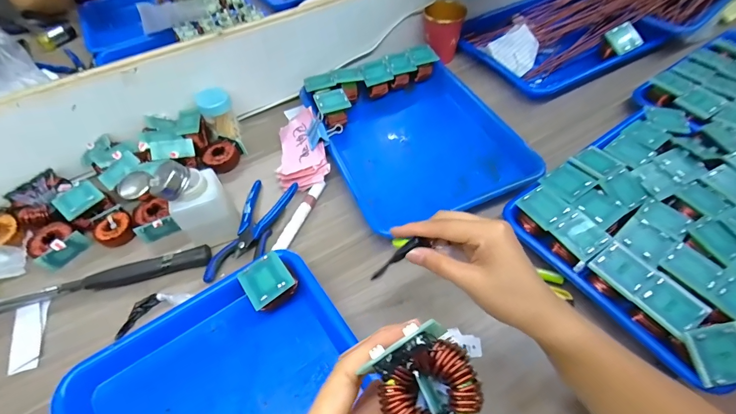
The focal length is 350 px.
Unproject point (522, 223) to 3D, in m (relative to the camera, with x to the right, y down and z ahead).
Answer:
(0.179, 0.019, 0.401)

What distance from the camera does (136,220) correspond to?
430mm

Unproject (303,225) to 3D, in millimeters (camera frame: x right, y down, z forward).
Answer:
(-83, 25, 449)

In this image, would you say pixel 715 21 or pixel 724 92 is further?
pixel 715 21

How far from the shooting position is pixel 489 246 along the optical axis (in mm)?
245

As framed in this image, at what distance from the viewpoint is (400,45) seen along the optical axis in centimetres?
64.2

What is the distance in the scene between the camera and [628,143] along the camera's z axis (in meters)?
0.445

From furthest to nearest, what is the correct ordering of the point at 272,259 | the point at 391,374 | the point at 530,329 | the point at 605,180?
the point at 605,180
the point at 272,259
the point at 530,329
the point at 391,374

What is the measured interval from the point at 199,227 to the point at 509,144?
0.420 metres

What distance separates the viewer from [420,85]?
61.2 centimetres

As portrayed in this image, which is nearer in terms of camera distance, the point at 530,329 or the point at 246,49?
the point at 530,329

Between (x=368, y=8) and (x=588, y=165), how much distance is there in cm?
42.1

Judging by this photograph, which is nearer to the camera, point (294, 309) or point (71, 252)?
point (294, 309)

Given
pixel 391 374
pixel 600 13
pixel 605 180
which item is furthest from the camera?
pixel 600 13

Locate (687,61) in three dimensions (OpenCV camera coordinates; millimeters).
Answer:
(535, -244, 578)

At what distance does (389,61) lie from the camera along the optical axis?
0.570 meters

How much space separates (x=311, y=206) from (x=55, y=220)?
1.037 feet

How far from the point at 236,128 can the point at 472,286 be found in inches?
17.22

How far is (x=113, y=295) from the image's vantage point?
1.296 feet

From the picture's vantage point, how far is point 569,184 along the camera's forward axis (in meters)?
0.404

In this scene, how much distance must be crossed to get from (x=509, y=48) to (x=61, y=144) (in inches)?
27.47

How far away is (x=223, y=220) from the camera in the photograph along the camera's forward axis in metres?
0.407

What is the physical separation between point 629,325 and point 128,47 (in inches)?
35.91
